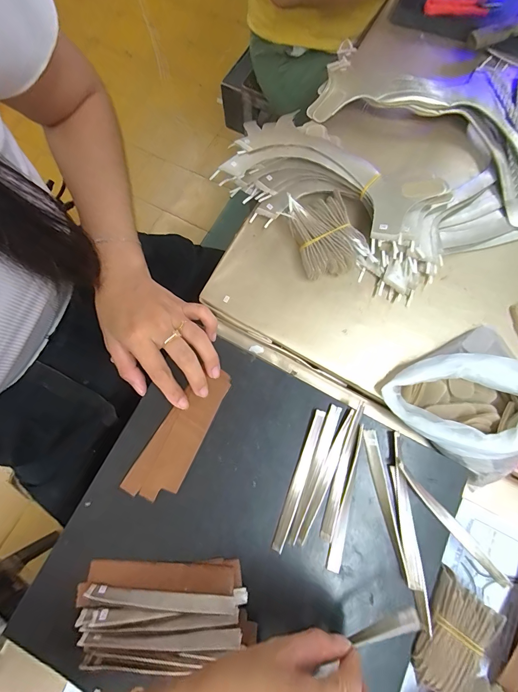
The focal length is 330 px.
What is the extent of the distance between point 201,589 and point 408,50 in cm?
69.1

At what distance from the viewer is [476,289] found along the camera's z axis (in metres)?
0.360

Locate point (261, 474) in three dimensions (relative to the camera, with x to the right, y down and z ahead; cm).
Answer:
(0.3, 11.5, 31.2)

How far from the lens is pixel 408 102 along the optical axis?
1.229 feet

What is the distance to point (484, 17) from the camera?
39.4cm

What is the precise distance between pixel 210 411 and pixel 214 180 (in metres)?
1.180

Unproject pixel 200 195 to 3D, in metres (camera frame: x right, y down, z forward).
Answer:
(-0.225, -0.579, 1.216)

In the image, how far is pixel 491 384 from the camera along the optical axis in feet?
0.986

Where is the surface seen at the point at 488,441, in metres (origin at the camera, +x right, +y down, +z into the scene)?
(0.191, 0.078, 0.281)

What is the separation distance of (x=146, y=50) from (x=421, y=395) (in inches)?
80.78

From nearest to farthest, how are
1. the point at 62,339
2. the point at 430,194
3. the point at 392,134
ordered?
the point at 430,194 → the point at 62,339 → the point at 392,134

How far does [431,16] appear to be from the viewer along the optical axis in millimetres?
408

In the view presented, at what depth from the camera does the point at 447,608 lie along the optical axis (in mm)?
280

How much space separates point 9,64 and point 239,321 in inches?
10.39

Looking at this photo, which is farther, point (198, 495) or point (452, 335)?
point (452, 335)

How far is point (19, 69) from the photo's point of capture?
208 millimetres

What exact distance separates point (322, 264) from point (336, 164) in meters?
0.115

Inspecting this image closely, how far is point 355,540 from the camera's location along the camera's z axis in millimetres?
303

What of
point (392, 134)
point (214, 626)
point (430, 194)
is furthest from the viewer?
point (392, 134)

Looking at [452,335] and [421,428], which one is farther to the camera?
[452,335]

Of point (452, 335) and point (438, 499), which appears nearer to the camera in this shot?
point (438, 499)

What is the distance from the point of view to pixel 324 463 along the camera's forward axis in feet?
1.008

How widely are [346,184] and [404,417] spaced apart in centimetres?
25.5
